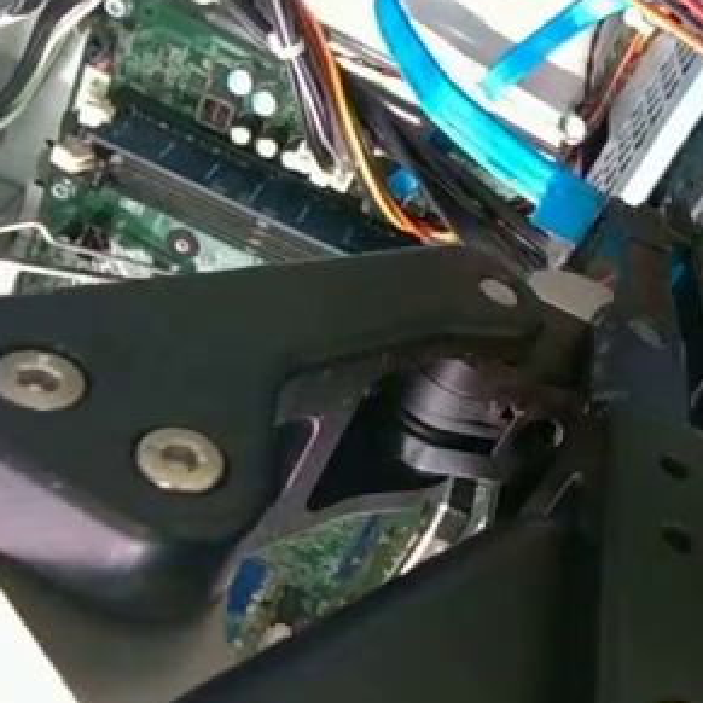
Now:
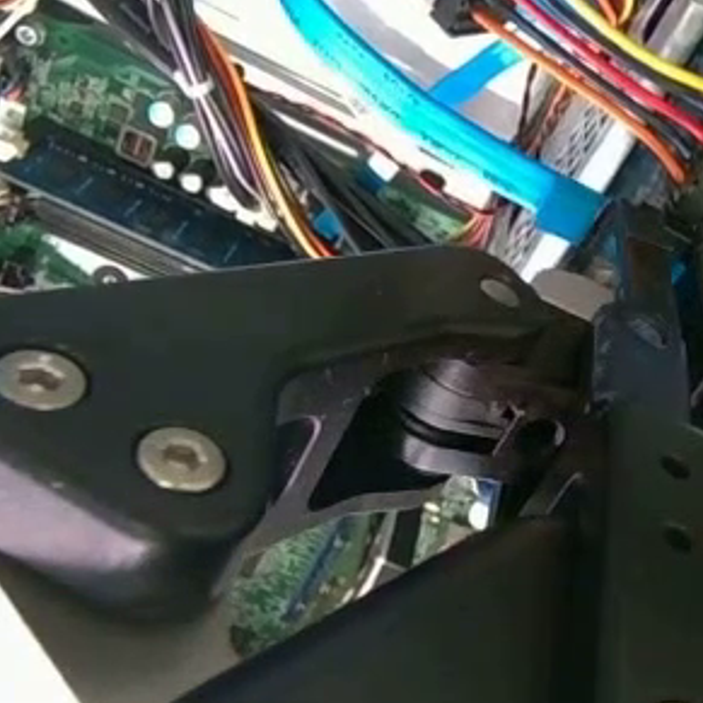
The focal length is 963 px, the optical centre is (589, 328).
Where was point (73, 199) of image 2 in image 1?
[159, 160]
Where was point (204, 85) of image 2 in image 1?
[296, 47]
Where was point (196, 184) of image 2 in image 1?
[271, 149]
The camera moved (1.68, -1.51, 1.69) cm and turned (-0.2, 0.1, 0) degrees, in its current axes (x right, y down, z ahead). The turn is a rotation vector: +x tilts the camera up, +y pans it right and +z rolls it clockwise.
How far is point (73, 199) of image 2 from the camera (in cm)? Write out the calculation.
In image 1: (159, 160)
Lens distortion: small
Without the rotation = (159, 160) rotated by (0.2, -0.1, 0) degrees = (157, 156)
Shift in x = 157 - 73 = 84 px
Pixels from centre = 157 - 589 = -432 px
Depth = (focal length · move right - pixels from centre · move ahead) / shift = (963 · 1.68 - (-432) · 1.69) / 84 = (1617.84 - (-730.08)) / 84 = 2347.92 / 84 = 28.0 cm
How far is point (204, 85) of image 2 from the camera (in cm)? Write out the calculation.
In image 1: (296, 47)
Lens distortion: small
Without the rotation = (296, 47) rotated by (0.2, -0.1, 0) degrees = (294, 43)
Shift in x = 294 - 204 = 90 px
Pixels from centre = 294 - 589 = -295 px
Depth = (focal length · move right - pixels from centre · move ahead) / shift = (963 · 1.68 - (-295) · 1.69) / 90 = (1617.84 - (-498.55)) / 90 = 2116.39 / 90 = 23.5 cm
